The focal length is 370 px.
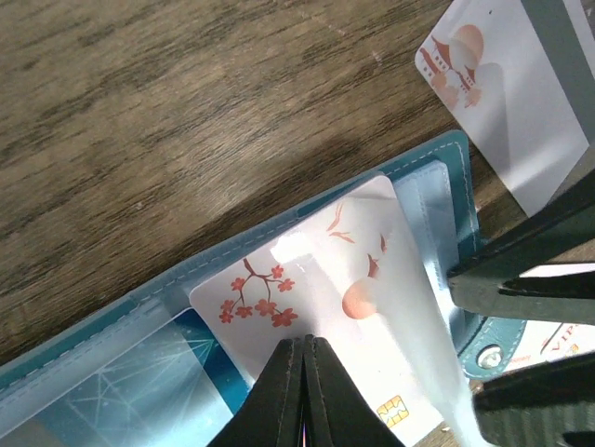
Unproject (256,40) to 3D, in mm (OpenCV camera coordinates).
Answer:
(-10, -40, 78)

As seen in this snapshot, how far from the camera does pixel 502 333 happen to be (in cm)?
13.0

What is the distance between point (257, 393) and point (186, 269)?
0.035 m

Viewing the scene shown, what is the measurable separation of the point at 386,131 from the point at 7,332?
0.331ft

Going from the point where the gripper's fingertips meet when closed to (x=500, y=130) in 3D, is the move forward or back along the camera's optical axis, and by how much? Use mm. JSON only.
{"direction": "forward", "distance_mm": 22}

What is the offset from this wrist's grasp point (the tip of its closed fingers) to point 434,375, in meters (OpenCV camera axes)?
(0.039, 0.009, 0.011)

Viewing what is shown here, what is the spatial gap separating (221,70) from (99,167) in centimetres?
3.2

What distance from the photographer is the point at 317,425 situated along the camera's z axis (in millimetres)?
57

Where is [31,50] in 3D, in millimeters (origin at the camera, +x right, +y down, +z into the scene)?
(-48, -31, 63)

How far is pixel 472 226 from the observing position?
4.68 inches

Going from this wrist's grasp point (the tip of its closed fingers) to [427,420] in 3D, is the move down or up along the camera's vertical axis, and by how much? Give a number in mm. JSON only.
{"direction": "down", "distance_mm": 25}

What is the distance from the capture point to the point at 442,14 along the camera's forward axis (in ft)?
0.311

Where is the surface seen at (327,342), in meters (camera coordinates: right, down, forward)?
(0.006, 0.028, 0.088)

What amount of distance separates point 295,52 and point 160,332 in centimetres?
7.1

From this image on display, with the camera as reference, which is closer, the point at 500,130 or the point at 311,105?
the point at 311,105

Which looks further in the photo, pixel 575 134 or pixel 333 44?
pixel 575 134

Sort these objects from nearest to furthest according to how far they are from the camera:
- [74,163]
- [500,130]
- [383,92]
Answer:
[74,163] < [383,92] < [500,130]

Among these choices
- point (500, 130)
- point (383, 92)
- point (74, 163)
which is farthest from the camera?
point (500, 130)

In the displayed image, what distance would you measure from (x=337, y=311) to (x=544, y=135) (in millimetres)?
98

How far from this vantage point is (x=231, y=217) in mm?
89

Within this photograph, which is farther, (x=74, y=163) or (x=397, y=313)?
(x=397, y=313)

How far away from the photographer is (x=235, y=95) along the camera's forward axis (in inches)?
3.16

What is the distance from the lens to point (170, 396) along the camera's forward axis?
0.087 m

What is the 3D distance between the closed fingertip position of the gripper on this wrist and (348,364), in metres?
0.013

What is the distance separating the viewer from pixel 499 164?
0.398 ft

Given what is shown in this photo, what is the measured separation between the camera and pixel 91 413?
80 millimetres
